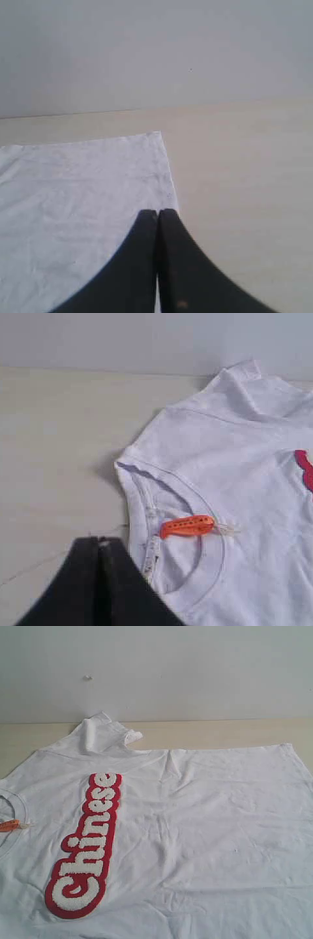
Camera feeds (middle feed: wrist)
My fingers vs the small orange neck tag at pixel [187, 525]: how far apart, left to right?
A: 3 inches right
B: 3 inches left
A
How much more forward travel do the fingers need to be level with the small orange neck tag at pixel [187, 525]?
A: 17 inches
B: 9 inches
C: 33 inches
B
